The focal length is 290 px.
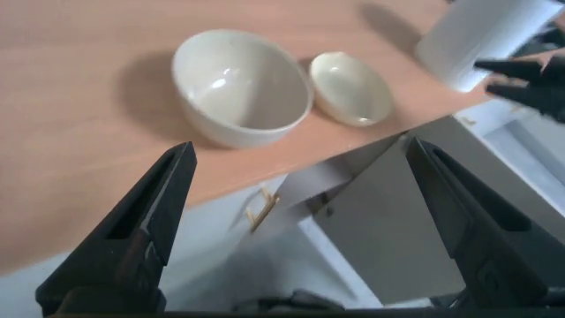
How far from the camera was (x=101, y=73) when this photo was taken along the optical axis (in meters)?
0.302

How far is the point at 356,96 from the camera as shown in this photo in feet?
1.457

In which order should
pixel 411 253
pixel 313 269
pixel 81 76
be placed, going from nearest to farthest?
pixel 81 76, pixel 411 253, pixel 313 269

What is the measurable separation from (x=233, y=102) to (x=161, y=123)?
0.088 m

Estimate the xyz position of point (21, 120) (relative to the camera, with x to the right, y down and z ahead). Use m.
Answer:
(-0.224, -0.036, 0.243)

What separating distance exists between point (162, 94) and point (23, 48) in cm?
14.1

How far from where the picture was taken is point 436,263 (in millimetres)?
726

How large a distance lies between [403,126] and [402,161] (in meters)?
0.281

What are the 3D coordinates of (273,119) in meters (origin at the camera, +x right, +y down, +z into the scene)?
(-0.010, -0.050, 0.332)

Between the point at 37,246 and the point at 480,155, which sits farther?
the point at 480,155

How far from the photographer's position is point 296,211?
3.433 feet

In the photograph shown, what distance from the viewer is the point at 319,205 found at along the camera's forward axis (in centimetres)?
101.6

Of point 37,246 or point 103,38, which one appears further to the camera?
point 103,38

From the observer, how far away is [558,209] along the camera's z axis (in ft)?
1.678

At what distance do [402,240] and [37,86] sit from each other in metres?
0.821

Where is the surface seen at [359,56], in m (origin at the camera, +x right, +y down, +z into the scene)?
(0.145, -0.199, 0.532)

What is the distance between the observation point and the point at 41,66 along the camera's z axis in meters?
0.282

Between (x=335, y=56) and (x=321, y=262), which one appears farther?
(x=321, y=262)

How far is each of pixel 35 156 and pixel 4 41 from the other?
0.500 ft

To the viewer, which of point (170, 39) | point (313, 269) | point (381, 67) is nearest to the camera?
point (170, 39)

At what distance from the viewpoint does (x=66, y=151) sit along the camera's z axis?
24.0cm

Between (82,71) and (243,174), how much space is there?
200 mm

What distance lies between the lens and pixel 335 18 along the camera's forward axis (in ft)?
1.972
